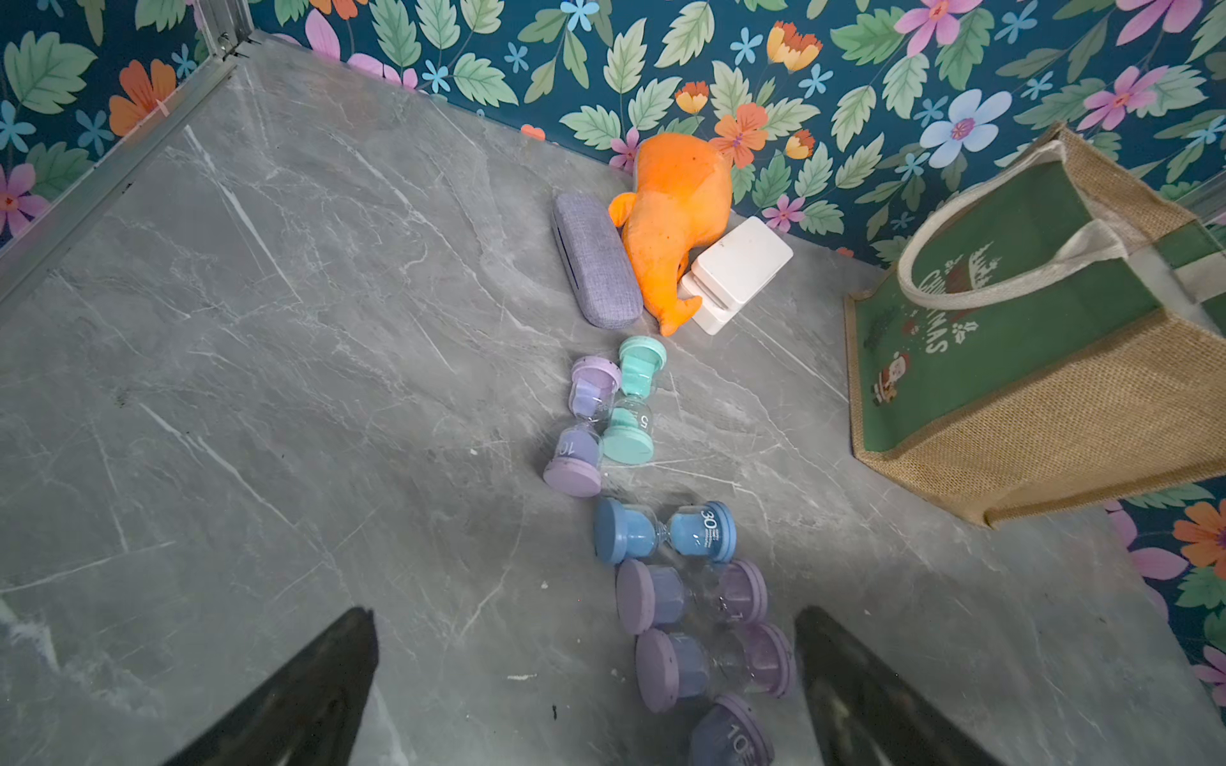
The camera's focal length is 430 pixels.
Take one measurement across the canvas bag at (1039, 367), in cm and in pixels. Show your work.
Actual size ≈ 32.9 cm
Endpoints: (1028, 149), (1047, 511)
Apparent size = sqrt((1047 - 1028)^2 + (511 - 149)^2) = 362 px
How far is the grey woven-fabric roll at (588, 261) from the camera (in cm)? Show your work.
Actual size ≈ 6.1 cm
Endpoints: (566, 270), (624, 248)
Apparent size = sqrt((624 - 566)^2 + (270 - 248)^2) = 62 px
Distance = focal length * actual size / apparent size = 430 * 6.1 / 62 = 42.3 cm
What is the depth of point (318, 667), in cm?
7.4
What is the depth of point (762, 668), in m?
0.301
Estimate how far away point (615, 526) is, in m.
0.295
